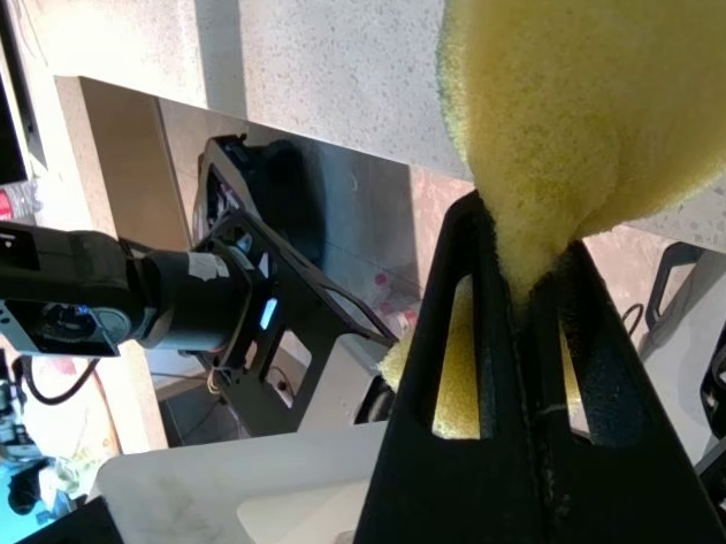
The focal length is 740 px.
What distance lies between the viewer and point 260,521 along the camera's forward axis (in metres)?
0.35

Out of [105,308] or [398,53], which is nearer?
[398,53]

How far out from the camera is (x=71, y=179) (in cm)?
127.9

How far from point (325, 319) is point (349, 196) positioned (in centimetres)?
161.9

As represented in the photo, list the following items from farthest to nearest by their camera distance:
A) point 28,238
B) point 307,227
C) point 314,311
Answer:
point 307,227 > point 314,311 > point 28,238

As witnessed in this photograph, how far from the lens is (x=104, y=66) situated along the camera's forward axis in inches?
35.20

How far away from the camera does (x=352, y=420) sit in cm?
56.5

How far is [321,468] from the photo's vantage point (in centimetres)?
39.8

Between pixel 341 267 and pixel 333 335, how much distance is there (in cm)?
171.0

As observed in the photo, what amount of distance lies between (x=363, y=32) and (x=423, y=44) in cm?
5.8

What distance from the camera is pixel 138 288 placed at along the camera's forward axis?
1.993 ft

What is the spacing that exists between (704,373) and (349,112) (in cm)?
81.1

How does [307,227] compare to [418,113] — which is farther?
[307,227]

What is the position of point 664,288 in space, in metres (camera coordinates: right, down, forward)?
(0.461, 0.024, 1.095)

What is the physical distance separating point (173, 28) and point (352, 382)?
35.3 cm

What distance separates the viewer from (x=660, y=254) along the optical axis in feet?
3.73

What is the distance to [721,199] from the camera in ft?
0.83

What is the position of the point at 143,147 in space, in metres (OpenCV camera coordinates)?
(-0.972, -0.559, 3.398)

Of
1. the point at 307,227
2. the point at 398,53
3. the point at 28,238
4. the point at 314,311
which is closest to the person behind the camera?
the point at 398,53

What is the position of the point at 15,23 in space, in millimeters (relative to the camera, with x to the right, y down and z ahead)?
(-563, -407, 1250)

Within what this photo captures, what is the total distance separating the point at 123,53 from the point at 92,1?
0.316ft

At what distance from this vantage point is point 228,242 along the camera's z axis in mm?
698

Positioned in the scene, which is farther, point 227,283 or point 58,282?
point 227,283
